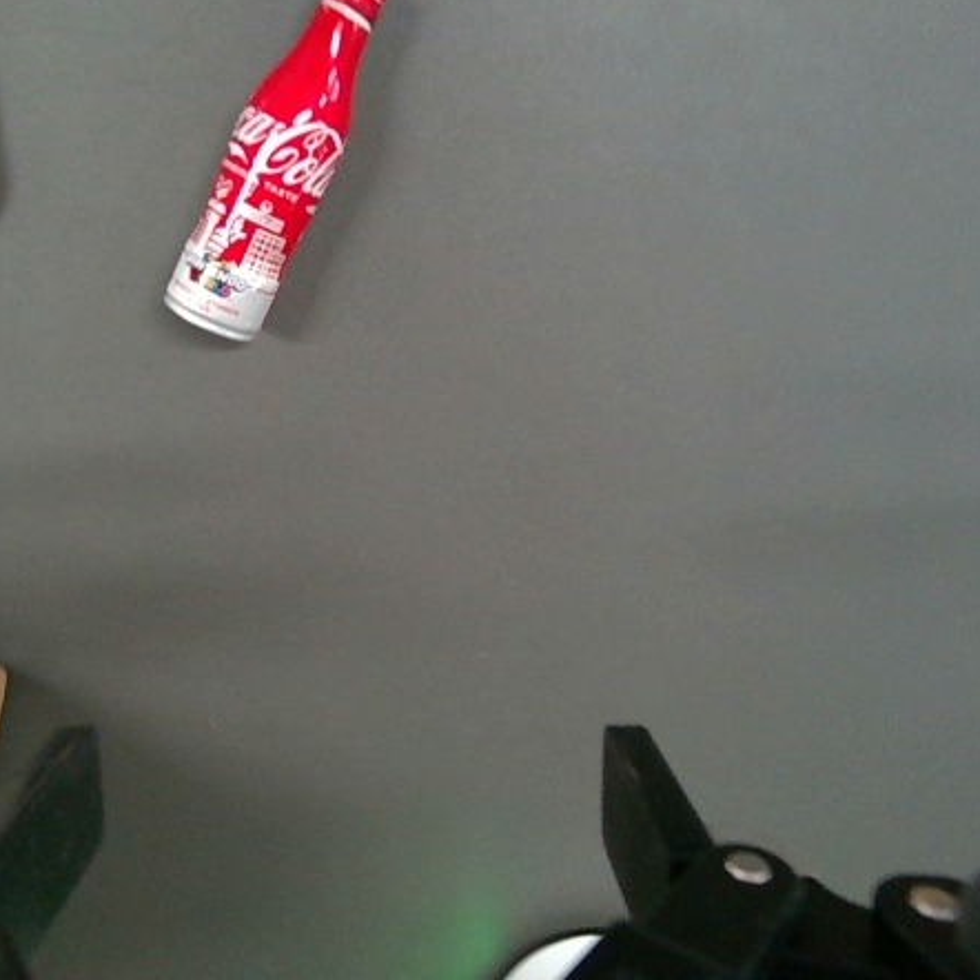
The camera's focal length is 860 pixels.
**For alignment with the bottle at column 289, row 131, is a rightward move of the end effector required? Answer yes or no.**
no

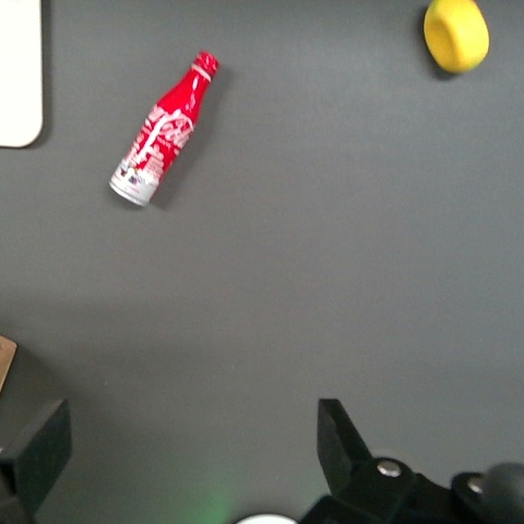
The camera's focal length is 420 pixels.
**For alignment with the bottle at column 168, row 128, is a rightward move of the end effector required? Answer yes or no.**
no

